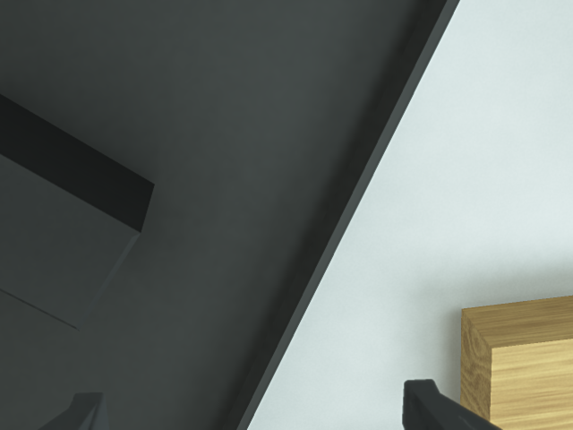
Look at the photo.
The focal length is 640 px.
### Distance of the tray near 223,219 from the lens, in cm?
20.9 cm, roughly.

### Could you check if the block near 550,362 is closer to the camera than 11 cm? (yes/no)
no

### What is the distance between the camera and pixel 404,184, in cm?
Looks like 21.5 cm.

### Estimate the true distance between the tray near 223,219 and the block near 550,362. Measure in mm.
Best guess: 115 mm.

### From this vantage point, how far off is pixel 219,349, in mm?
225 mm, roughly.

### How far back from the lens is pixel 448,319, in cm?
Approximately 23.5 cm.

